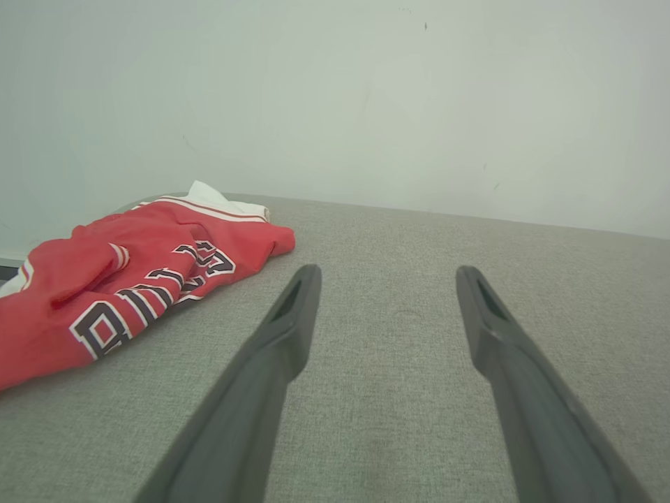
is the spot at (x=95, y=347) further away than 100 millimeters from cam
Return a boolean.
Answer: True
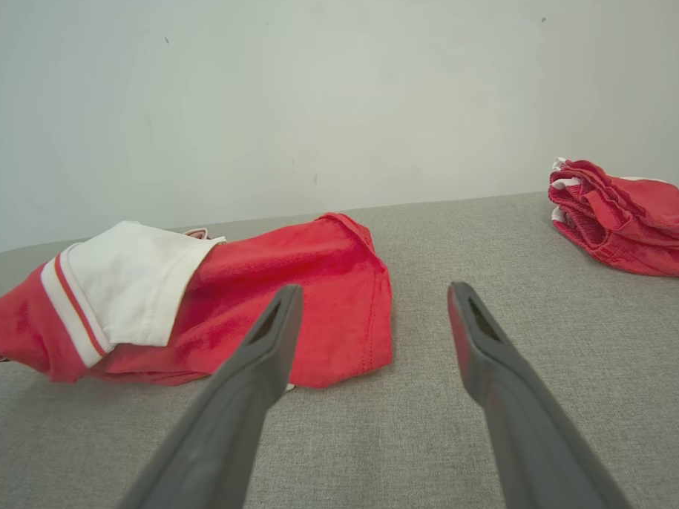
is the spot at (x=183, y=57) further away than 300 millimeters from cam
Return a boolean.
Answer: True
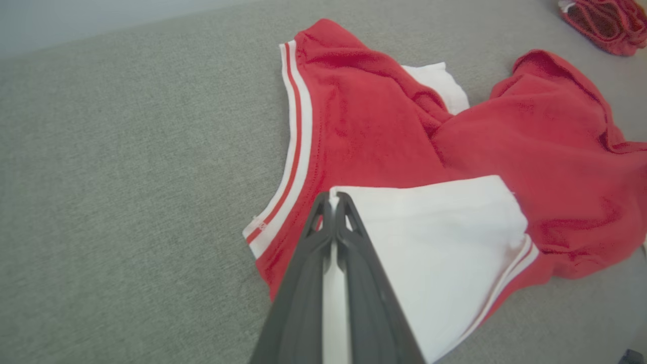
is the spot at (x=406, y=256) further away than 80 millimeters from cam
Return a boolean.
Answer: True
